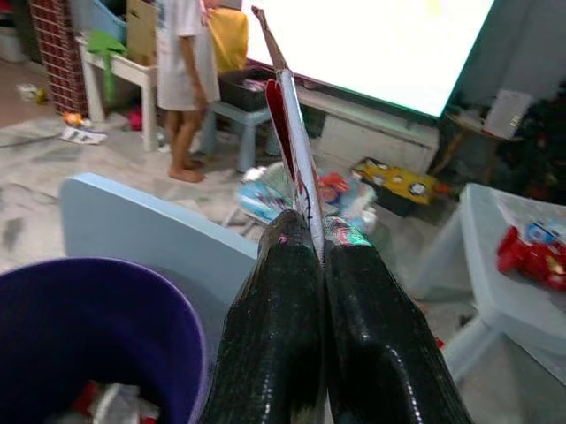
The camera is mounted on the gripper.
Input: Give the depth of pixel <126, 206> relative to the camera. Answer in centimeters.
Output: 44.8cm.
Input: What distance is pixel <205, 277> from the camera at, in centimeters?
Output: 43.5cm.
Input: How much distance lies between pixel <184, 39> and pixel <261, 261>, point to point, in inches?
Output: 55.9in.
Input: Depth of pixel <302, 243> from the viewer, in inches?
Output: 2.8in.
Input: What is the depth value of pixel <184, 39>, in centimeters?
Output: 130.2cm.
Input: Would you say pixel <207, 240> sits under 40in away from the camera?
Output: Yes.
